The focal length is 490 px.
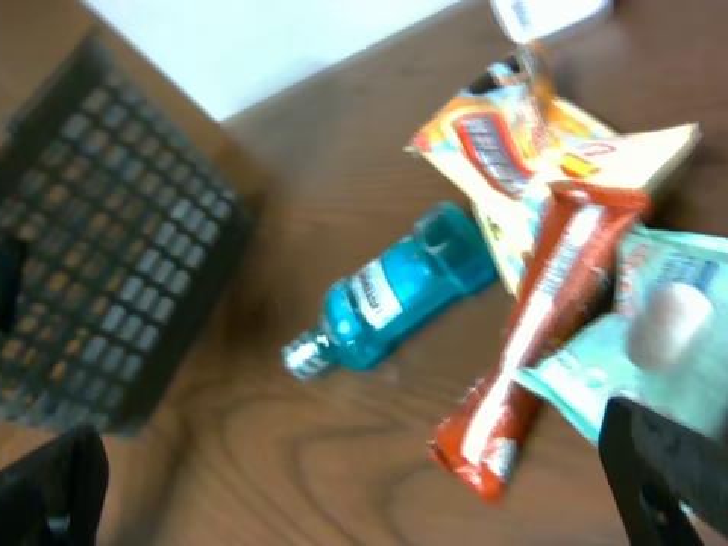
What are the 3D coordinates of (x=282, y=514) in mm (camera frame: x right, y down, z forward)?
(-57, 170, 343)

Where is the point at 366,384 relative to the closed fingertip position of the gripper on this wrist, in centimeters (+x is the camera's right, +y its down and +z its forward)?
(0.7, 4.7, 26.7)

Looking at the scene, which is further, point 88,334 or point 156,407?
point 156,407

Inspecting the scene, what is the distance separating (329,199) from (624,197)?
341 millimetres

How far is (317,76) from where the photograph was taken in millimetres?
809

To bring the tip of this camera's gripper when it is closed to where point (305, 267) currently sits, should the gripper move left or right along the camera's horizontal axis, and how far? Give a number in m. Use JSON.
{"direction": "left", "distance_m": 0.054}

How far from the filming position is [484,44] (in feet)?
1.71

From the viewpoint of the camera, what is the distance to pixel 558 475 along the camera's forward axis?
247 mm

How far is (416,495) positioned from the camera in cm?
28.9

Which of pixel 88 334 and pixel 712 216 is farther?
pixel 88 334

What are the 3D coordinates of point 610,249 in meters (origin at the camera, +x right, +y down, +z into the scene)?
(0.122, -0.012, 0.251)

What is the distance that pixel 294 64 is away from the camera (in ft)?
2.73

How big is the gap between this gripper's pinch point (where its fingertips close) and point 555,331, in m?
0.19

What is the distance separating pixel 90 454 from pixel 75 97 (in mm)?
490

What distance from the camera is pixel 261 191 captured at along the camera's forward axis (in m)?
0.69

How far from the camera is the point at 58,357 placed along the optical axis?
18.50 inches

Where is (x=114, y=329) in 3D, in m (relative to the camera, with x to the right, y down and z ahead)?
(-0.267, 0.061, 0.510)

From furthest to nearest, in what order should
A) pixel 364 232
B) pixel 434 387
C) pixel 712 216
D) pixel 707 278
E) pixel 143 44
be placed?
pixel 143 44 > pixel 364 232 > pixel 434 387 > pixel 712 216 > pixel 707 278

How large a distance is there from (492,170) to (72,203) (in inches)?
15.72

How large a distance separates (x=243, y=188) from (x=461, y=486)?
0.57 metres

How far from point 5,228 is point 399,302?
0.37 meters

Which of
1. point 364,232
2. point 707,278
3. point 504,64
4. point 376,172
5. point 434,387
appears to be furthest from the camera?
point 376,172

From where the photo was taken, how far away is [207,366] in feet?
1.70

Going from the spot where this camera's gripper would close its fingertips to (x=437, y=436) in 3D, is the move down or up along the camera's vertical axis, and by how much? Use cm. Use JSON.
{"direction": "down", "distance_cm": 5.9}

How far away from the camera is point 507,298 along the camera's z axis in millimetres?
326

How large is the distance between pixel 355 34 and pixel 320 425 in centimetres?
59.3
